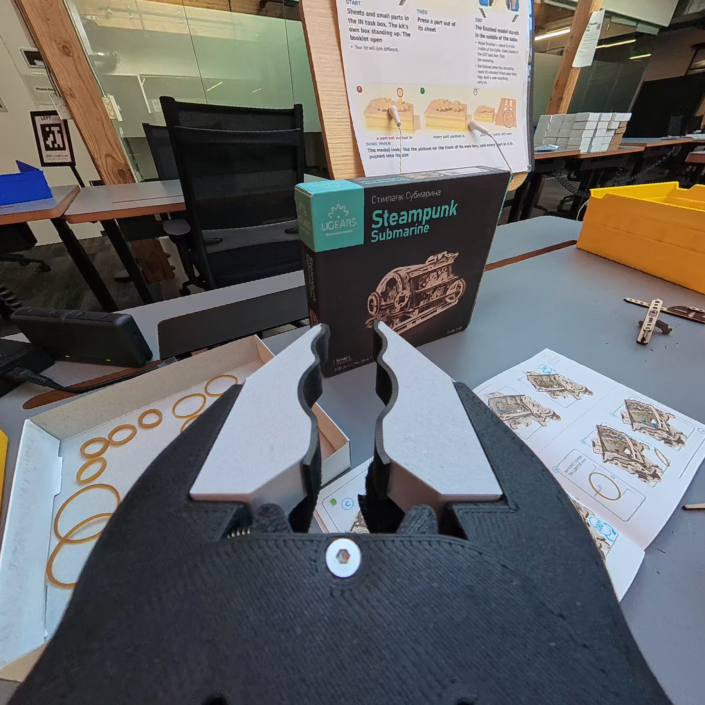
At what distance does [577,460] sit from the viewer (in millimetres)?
218

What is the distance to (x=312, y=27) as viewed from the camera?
296mm

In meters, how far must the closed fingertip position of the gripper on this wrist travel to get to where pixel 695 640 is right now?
0.232

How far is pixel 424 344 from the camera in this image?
0.345 metres

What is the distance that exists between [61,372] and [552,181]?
19.800ft

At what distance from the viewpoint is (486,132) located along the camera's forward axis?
40.5cm

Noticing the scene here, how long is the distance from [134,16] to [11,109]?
1417 millimetres

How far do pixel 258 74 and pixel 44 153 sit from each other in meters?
2.269

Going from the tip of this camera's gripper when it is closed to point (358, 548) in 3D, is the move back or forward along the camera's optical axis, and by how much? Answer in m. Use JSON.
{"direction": "back", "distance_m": 0.101}

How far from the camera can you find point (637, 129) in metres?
4.531

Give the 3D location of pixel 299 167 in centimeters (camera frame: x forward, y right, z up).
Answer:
(118.1, -21.3, 73.8)

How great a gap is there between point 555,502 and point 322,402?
0.229m

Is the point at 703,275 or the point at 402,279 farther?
the point at 703,275

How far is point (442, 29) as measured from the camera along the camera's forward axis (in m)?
0.348

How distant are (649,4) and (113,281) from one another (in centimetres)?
864.6

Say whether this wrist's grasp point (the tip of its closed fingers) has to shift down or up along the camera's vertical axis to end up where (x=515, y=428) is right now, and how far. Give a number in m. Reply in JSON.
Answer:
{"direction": "down", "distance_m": 0.076}

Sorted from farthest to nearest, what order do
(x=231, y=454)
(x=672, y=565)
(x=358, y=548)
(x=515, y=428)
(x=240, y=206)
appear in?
(x=240, y=206)
(x=515, y=428)
(x=672, y=565)
(x=231, y=454)
(x=358, y=548)

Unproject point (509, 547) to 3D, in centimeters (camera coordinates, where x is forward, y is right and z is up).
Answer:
(5.5, 2.9, -3.6)

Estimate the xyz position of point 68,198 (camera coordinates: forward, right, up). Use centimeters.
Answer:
(131.1, -125.9, 68.1)

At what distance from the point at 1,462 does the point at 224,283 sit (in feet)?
3.701

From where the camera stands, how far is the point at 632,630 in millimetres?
150

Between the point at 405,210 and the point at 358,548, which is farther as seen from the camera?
the point at 405,210

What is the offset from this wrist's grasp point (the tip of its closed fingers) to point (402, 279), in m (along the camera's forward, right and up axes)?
(0.120, 0.046, 0.053)

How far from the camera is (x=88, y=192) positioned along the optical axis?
58.00 inches

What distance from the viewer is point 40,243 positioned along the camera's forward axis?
3.280 m

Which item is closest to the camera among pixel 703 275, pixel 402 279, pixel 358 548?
pixel 358 548

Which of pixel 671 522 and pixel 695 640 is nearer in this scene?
pixel 695 640
